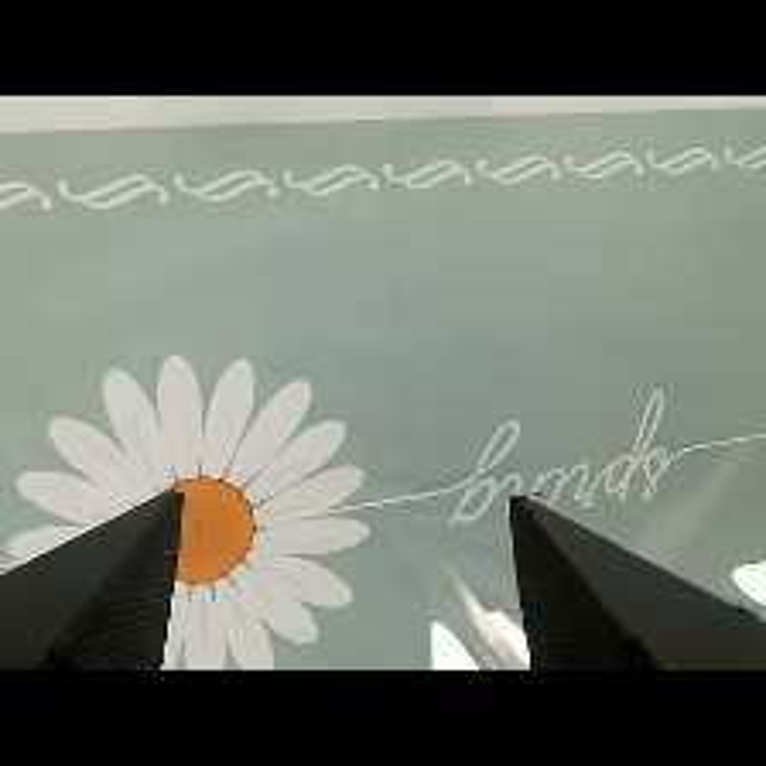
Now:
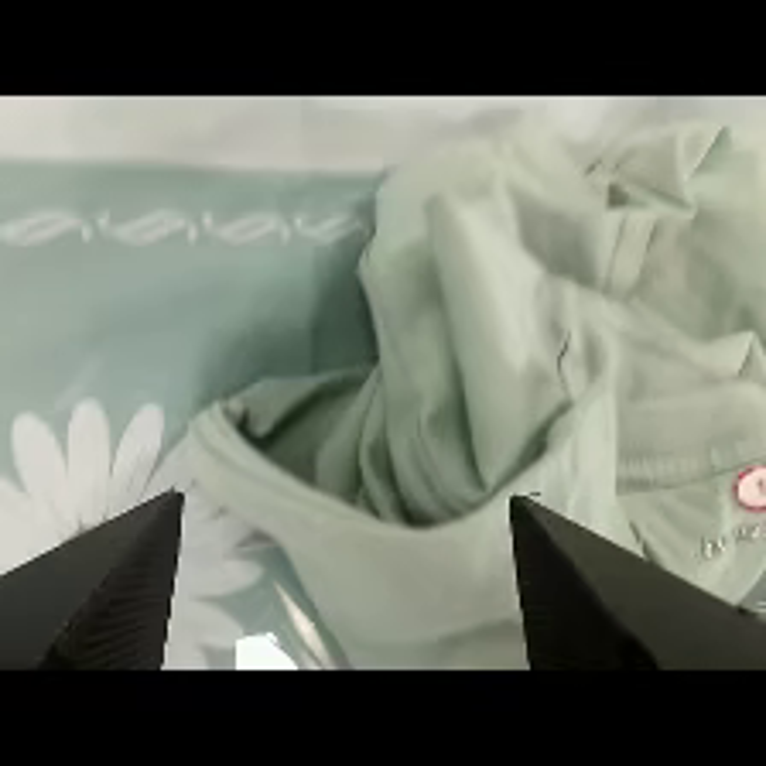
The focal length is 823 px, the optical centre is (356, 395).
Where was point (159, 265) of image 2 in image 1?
[239, 220]
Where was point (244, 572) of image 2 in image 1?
[345, 531]
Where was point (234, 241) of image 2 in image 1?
[316, 191]
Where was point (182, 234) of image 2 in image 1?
[262, 187]
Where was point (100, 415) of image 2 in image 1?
[189, 371]
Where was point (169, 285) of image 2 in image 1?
[251, 240]
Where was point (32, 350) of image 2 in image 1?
[120, 309]
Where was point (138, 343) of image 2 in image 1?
[223, 299]
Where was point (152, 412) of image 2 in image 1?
[240, 367]
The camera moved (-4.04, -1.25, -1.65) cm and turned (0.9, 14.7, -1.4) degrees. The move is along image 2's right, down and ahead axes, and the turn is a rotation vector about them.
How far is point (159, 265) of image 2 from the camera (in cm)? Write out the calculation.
Same point in image 1: (239, 220)
Lens distortion: small
Corrected for the turn = (239, 220) rotated by (-0.9, -14.7, 1.4) degrees = (16, 216)
Shift in x = 16 - 159 = -143 px
Pixels from centre = 16 - 356 = -340 px
Depth = (focal length · move right - pixels from centre · move ahead) / shift = (823 · (-4.04) - (-340) · (-1.65)) / (-143) = (-3324.92 - 561) / (-143) = -3885.92 / (-143) = 27.2 cm
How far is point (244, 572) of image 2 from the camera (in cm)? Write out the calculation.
Same point in image 1: (345, 531)
Lens distortion: small
Corrected for the turn = (345, 531) rotated by (-0.9, -14.7, 1.4) degrees = (124, 547)
Shift in x = 124 - 244 = -120 px
Pixels from centre = 124 - 356 = -232 px
Depth = (focal length · move right - pixels from centre · move ahead) / shift = (823 · (-4.04) - (-232) · (-1.65)) / (-120) = (-3324.92 - 382.8) / (-120) = -3707.72 / (-120) = 30.9 cm
